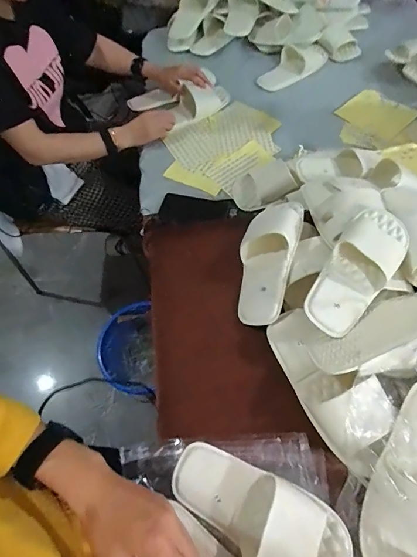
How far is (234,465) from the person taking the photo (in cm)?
47.9

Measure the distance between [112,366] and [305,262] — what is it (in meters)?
0.812

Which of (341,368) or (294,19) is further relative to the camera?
(294,19)

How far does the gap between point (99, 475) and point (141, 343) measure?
2.742 ft

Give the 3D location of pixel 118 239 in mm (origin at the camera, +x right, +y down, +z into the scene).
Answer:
(-363, -157, 1429)

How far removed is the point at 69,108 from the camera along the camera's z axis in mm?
1108

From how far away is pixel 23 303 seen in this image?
59.09 inches

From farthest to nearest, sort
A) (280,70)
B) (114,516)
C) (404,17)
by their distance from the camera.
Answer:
(404,17) → (280,70) → (114,516)

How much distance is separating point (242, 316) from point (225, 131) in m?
0.597

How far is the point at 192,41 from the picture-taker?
1.163m

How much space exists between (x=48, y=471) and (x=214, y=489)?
8.86 inches

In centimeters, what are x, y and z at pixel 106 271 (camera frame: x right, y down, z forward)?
(-43.0, -3.1, 149.5)

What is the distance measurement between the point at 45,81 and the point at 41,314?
915 millimetres

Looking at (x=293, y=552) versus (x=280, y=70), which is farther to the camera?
(x=280, y=70)

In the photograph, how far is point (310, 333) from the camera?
54.8 cm

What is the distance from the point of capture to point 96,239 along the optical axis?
146.4cm

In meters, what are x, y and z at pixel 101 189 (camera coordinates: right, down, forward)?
(-0.317, -0.263, 1.048)

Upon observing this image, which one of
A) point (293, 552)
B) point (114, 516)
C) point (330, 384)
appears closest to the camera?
point (114, 516)

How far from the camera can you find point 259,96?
102.3 cm

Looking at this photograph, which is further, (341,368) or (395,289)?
(395,289)

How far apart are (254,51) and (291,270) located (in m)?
0.874

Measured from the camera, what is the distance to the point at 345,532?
1.404 ft

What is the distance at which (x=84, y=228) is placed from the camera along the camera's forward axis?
1096 mm
